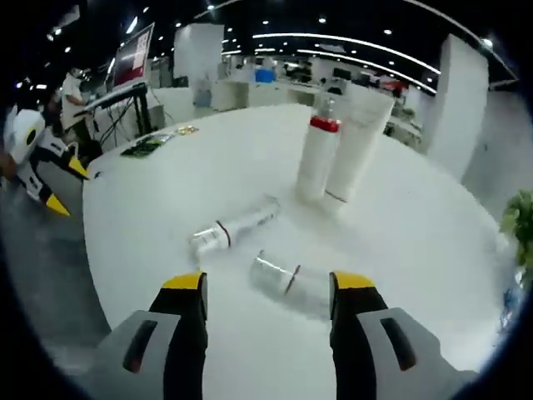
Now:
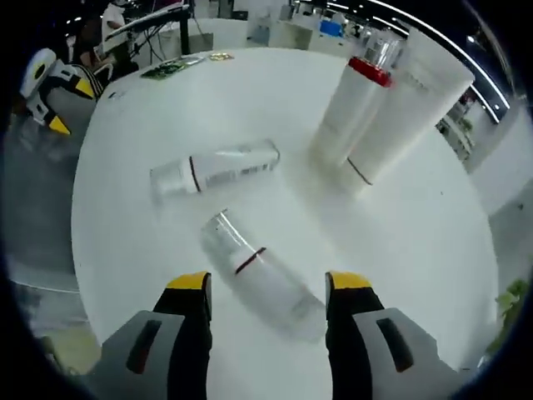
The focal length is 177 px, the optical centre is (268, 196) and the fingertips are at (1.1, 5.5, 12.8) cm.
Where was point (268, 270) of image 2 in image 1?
[307, 285]
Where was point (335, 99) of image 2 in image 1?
[304, 154]
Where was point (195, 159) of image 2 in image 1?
[223, 222]
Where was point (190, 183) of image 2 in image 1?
[223, 241]
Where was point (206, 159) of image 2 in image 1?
[232, 220]
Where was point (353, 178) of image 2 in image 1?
[333, 202]
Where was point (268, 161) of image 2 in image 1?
[273, 211]
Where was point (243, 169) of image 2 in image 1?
[258, 221]
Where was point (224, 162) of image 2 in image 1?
[245, 220]
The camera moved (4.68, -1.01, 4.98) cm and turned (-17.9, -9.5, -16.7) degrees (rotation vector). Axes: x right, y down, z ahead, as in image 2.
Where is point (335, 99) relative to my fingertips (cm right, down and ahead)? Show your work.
In image 1: (304, 154)
Lens distortion: too large to triangulate
Depth: about 14.3 cm
Right of the camera: about 6.5 cm
Down from the camera: about -9.4 cm
Offset = (right, down, depth) - fingertips = (6.5, -9.4, 14.3) - (1.1, 5.5, 12.8) = (5.4, -14.9, 1.5) cm
Would the fingertips close on that exact spot? no
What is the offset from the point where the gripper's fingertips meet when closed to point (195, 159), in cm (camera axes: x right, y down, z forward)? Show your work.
In image 1: (223, 222)
Lens distortion: small
Without the rotation = (223, 222) rotated by (17.9, 9.5, 16.7) degrees = (255, 157)
Disparity in x = 255 - 195 = 60 px
Pixels from centre = 255 - 268 = -13 px
Depth = (focal length * move right - pixels from centre * move ahead) / disparity = (177 * 4.68 - (-13) * 4.98) / 60 = (828.36 - (-64.74)) / 60 = 893.1 / 60 = 14.9 cm
Right of the camera: about -6.6 cm
Down from the camera: about -3.4 cm
Offset = (right, down, depth) - fingertips = (-6.6, -3.4, 14.9) - (1.1, 5.5, 12.8) = (-7.7, -8.9, 2.1) cm
Would the fingertips close on that exact spot? no
